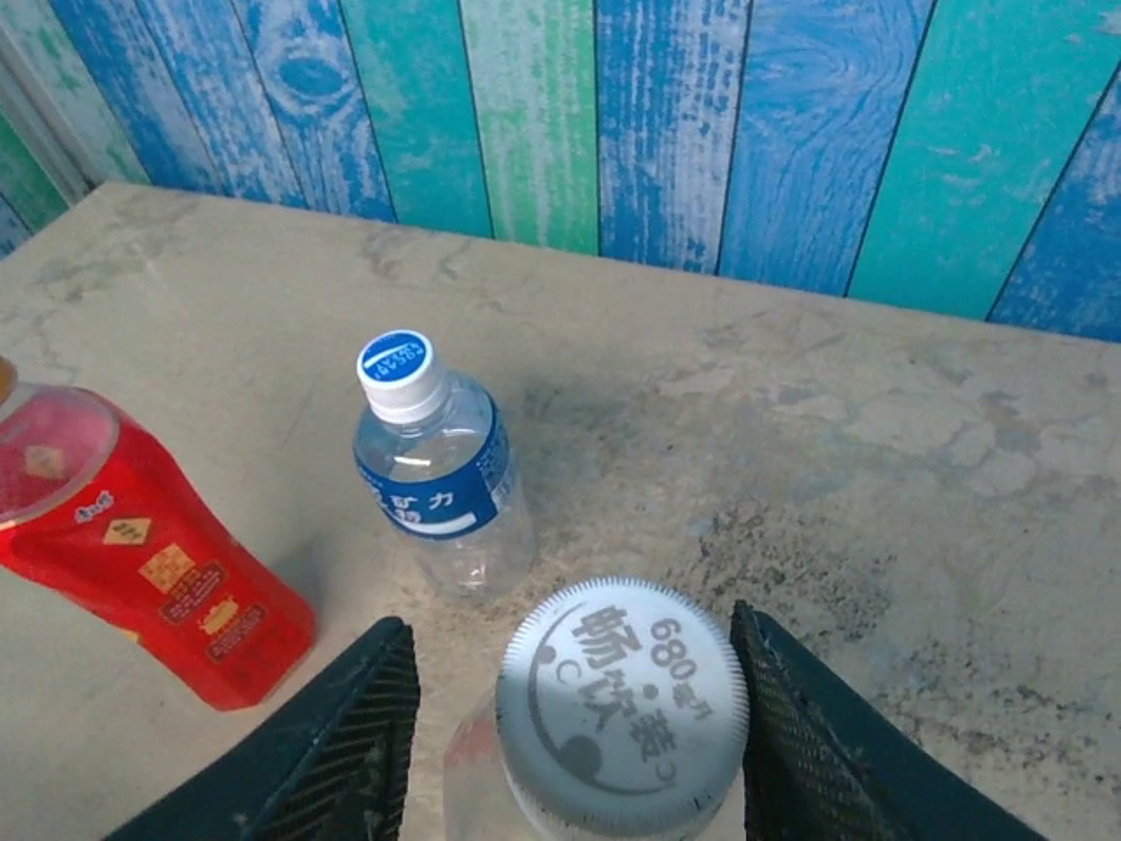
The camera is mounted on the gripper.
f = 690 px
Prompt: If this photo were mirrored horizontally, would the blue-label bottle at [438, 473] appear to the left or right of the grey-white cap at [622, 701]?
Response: Right

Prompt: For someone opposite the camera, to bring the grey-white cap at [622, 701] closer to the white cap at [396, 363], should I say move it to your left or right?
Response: Right

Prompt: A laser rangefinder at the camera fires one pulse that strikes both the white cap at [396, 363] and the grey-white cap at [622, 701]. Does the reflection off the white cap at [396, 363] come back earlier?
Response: No

